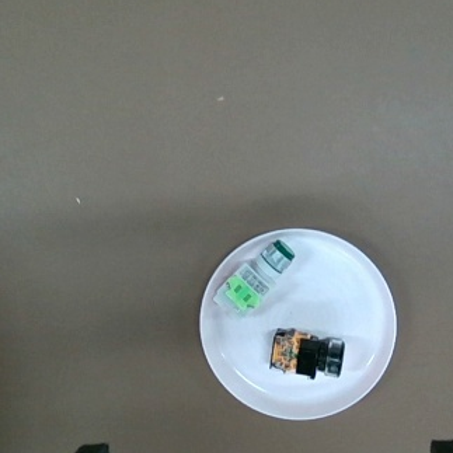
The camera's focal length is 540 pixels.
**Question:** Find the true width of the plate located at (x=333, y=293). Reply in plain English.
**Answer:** About 18.4 cm across.

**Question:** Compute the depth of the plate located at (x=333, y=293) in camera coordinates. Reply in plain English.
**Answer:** About 51.7 cm.

